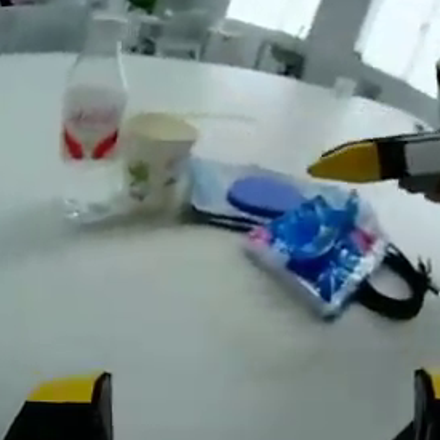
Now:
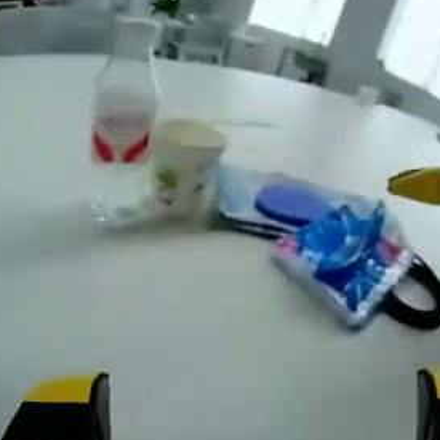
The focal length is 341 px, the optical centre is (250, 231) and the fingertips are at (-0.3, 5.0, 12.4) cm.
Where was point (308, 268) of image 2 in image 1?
[280, 258]
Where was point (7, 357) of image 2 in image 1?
out of view
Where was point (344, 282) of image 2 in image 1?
[317, 272]
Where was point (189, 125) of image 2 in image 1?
[160, 119]
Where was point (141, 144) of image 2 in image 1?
[110, 140]
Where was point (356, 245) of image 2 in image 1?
[329, 235]
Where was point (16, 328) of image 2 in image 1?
out of view
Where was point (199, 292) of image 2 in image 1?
[171, 285]
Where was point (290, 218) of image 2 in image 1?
[262, 210]
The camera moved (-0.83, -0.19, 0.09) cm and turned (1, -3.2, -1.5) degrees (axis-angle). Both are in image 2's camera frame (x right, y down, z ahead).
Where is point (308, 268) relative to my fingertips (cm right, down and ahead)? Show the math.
In image 1: (280, 258)
Lens distortion: small
Corrected for the turn = (280, 258) rotated by (-1, 3.2, 1.5) degrees = (299, 265)
Shift in x = 299 − 308 = -9 px, too small to triangulate
Estimated depth ≈ 28.3 cm
Right of the camera = (x − centre x) × depth ÷ focal length = (308 − 250) × 28.3 ÷ 341 = 4.8 cm
Down from the camera = (y − centre y) × depth ÷ focal length = (268 − 231) × 28.3 ÷ 341 = 3.1 cm
Offset = (right, down, depth) − fingertips = (4.8, 3.1, 28.3) − (-0.3, 5.0, 12.4) = (5.1, -1.9, 15.9) cm
Is that point where the fingertips would close? no
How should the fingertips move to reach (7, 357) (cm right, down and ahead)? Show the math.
In image 1: out of view, so can't triangulate
Estimated depth ≈ 16.2 cm
Right of the camera ≈ -15.3 cm
Down from the camera ≈ 7.9 cm
Offset = (right, down, depth) − fingertips = (-15.3, 7.9, 16.2) − (-0.3, 5.0, 12.4) = (-15.0, 2.9, 3.8) cm
Is that point where the fingertips would close? no
